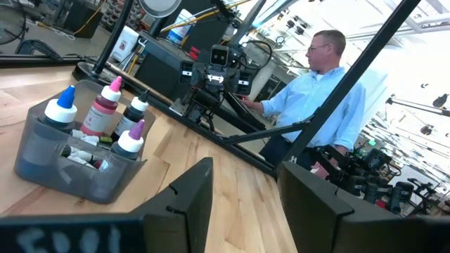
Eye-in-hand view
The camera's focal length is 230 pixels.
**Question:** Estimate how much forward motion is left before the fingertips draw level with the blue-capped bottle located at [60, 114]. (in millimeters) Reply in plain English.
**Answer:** The approach-axis offset between the TCP and the blue-capped bottle located at [60, 114] is 112 millimeters.

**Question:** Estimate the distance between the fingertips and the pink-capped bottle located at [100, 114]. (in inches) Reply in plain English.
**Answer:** The pink-capped bottle located at [100, 114] sits 8.3 inches from the gripper's fingertips.

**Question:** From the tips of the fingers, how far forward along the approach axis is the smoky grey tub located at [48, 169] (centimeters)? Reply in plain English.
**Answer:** Along the gripper's pointing direction, the smoky grey tub located at [48, 169] lies ahead of the fingertips by 10.4 centimeters.

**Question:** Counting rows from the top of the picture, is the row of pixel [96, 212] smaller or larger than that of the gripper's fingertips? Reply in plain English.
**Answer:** The row number is larger for pixel [96, 212].

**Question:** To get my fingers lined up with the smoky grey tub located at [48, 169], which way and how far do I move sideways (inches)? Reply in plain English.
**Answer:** Lining my fingers up with the smoky grey tub located at [48, 169] takes a sideways move of 7.5 inches to the left.

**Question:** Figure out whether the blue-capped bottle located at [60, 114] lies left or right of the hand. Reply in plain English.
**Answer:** Relative to my fingers, the blue-capped bottle located at [60, 114] is on my left.

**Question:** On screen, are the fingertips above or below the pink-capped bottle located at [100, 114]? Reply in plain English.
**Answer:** In the picture, the fingertips are below the pink-capped bottle located at [100, 114].

